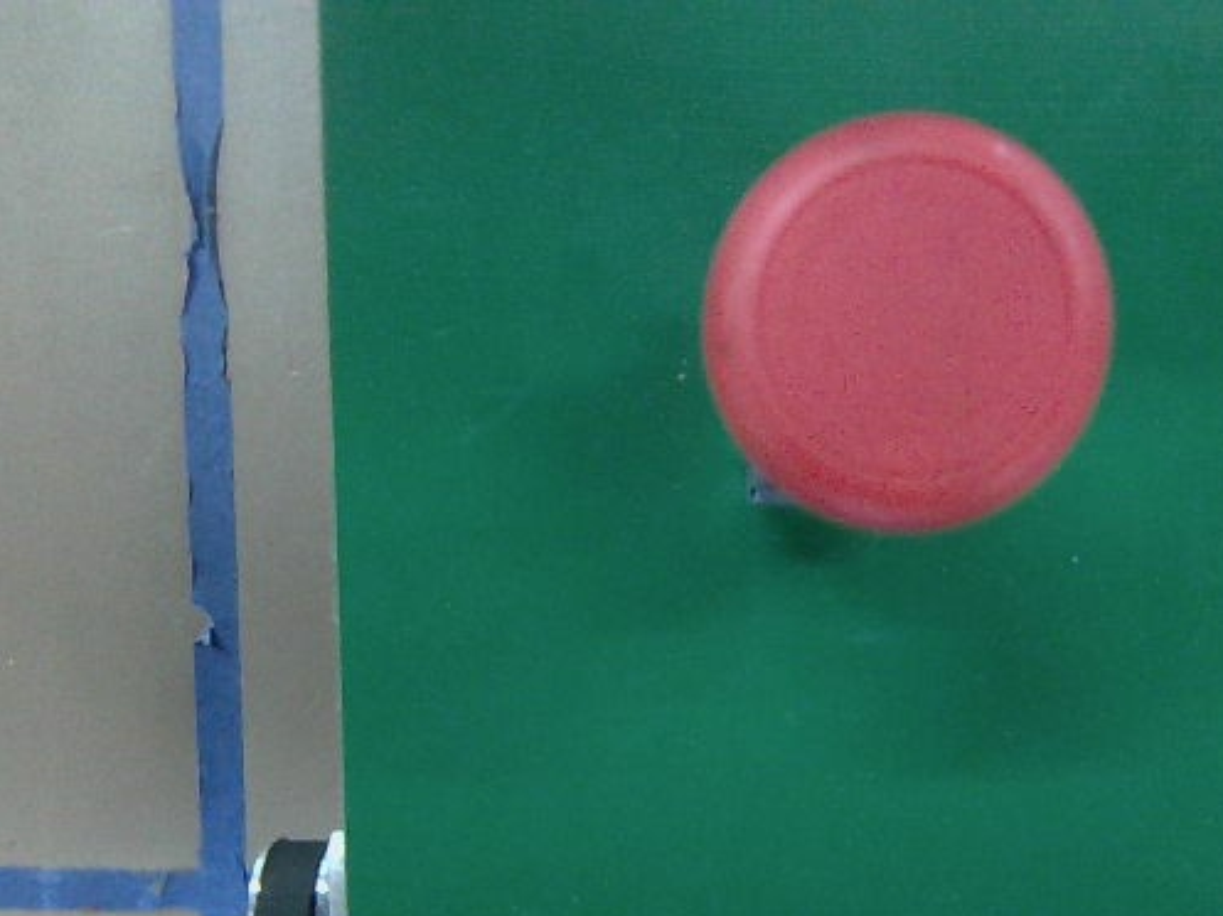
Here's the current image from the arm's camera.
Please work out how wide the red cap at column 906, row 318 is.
4.7 cm
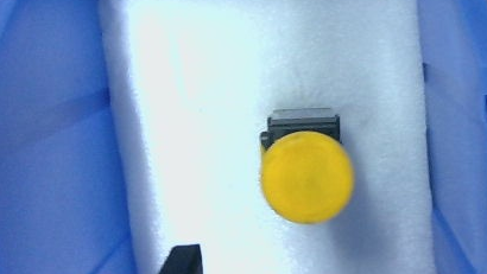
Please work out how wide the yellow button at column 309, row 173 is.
3.7 cm
